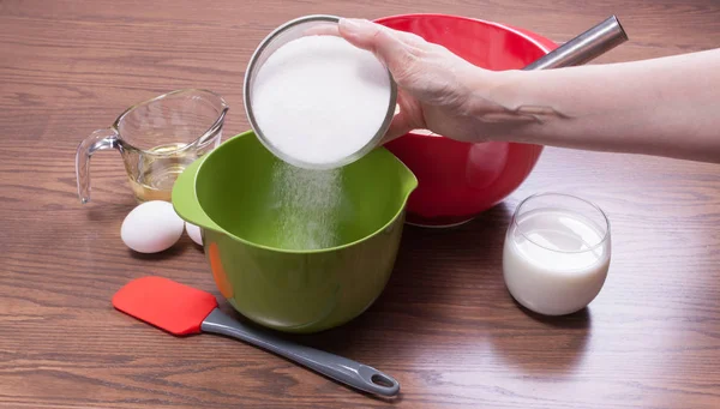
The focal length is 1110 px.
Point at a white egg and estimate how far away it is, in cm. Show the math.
Location: (151, 227)
Opposite edges: (120, 236), (180, 218)
Size in the image = sqrt((180 - 120)^2 + (236 - 218)^2) = 63 px
True size: about 5.6 cm
Depth = focal length * true size / size in the image = 1110 * 5.6 / 63 = 98.7 cm
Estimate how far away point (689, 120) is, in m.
0.87
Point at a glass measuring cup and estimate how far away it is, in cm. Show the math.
Location: (156, 140)
Opposite edges: (78, 182), (227, 104)
Size in the image = sqrt((227 - 78)^2 + (182 - 104)^2) = 168 px
True size: about 16.4 cm
Depth = focal length * true size / size in the image = 1110 * 16.4 / 168 = 108.4 cm
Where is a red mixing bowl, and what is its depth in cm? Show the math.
Location: (457, 161)
Opposite edges: (455, 223), (477, 19)
Size in the image = sqrt((477 - 455)^2 + (223 - 19)^2) = 205 px
True size: about 18.3 cm
Depth = focal length * true size / size in the image = 1110 * 18.3 / 205 = 99.1 cm
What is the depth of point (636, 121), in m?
0.88
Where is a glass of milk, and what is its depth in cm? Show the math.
Location: (556, 253)
Opposite edges: (545, 314), (567, 194)
Size in the image = sqrt((567 - 545)^2 + (314 - 194)^2) = 122 px
True size: about 10.3 cm
Depth = focal length * true size / size in the image = 1110 * 10.3 / 122 = 93.7 cm
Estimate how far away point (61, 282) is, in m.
0.98
